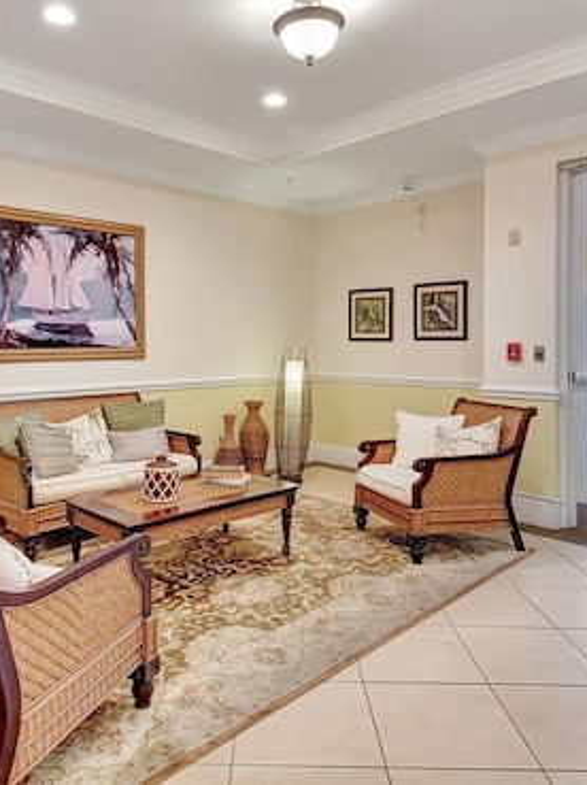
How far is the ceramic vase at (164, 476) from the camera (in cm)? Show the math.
Edge pixels: (162, 455), (162, 503)
Physical size: about 25.6 cm
Size in the image = 503 - 455 = 48 px
Focal length: about 630 px
Depth = focal length * physical size / size in the image = 630 * 25.6 / 48 = 336.0 cm
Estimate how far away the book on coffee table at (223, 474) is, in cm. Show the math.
Edge pixels: (201, 475), (252, 476)
Physical size: about 30.8 cm
Size in the image = sqrt((252 - 201)^2 + (476 - 475)^2) = 51 px
Depth = focal length * physical size / size in the image = 630 * 30.8 / 51 = 380.5 cm
